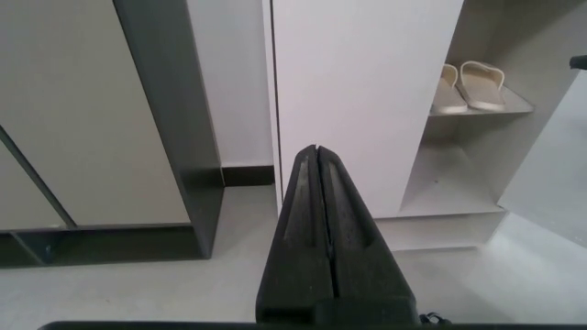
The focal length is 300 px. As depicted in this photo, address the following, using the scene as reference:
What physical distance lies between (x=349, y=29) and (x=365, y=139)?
18.0cm

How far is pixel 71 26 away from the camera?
14.33 inches

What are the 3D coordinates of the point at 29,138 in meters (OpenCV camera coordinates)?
(-0.409, -0.047, 0.463)

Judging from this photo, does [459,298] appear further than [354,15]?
Yes

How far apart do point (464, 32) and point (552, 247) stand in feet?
1.834

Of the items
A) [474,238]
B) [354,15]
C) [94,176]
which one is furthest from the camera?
[474,238]

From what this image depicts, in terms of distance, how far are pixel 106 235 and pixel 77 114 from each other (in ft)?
1.257

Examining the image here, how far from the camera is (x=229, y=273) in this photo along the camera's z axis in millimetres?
672

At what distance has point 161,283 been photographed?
2.147ft

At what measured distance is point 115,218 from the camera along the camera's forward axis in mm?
589

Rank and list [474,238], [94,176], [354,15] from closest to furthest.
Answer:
1. [354,15]
2. [94,176]
3. [474,238]

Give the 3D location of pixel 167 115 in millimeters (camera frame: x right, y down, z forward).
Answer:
(-201, -87, 481)

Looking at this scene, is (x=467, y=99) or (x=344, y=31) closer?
(x=344, y=31)

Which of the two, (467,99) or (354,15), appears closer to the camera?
(354,15)

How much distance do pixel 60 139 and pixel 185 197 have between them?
216mm

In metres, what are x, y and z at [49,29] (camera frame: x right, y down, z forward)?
(-0.299, -0.171, 0.365)

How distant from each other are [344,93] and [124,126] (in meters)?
0.340

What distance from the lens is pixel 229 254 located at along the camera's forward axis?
0.712 m

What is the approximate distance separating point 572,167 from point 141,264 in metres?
0.881

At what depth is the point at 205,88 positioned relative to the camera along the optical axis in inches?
27.50

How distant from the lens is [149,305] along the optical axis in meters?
0.619

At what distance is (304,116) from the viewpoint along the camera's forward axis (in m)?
0.466

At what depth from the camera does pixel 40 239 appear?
655mm
